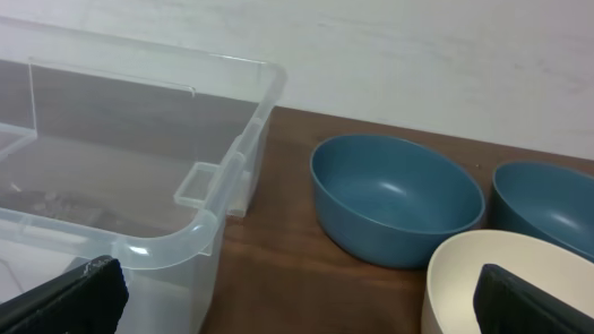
The gripper needs to line up with the container seen at column 102, row 129; what side-to-side move does that take? 22.9 cm to the left
The gripper needs to line up with the blue bowl seen at column 399, row 198; what side-to-side move does that take? 11.8 cm to the right
Along the approach vector, what's the offset from the TCP to the container seen at column 102, row 129? Roughly 33.2 cm
